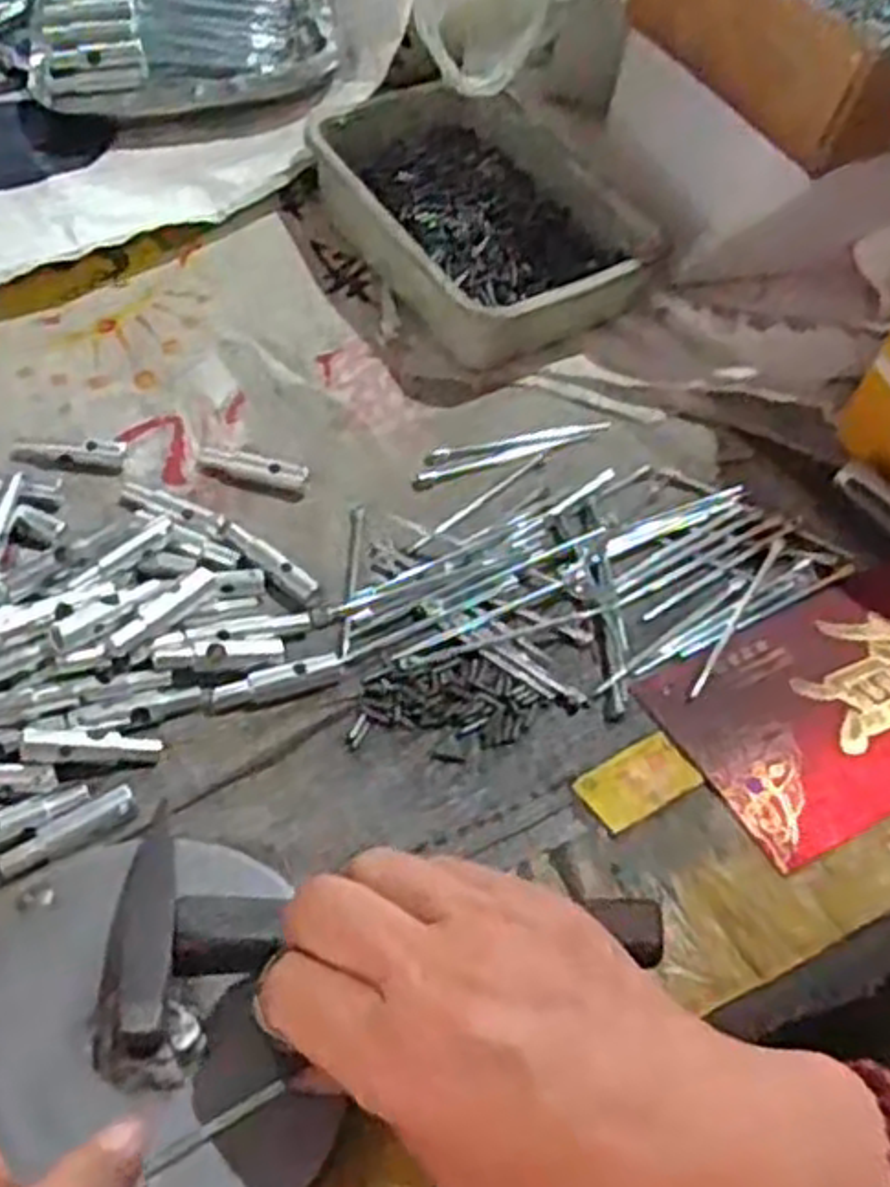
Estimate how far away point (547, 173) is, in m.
0.539
